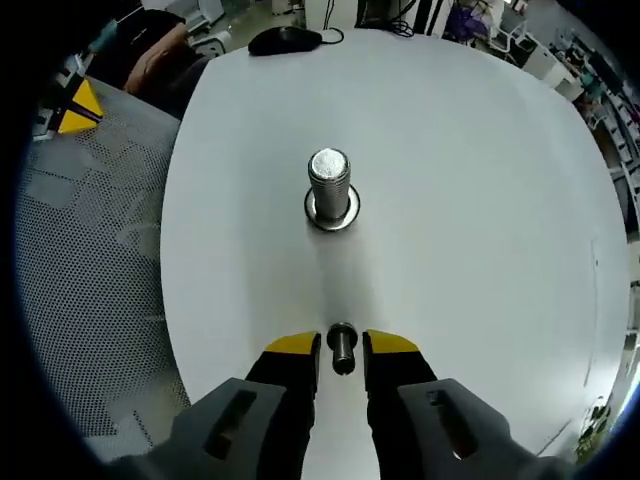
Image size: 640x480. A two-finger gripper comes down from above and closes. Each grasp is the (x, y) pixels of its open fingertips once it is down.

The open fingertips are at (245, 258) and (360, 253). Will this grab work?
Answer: No

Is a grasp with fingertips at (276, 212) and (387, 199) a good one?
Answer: Yes

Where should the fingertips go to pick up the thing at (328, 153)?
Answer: [[284, 180], [380, 210]]

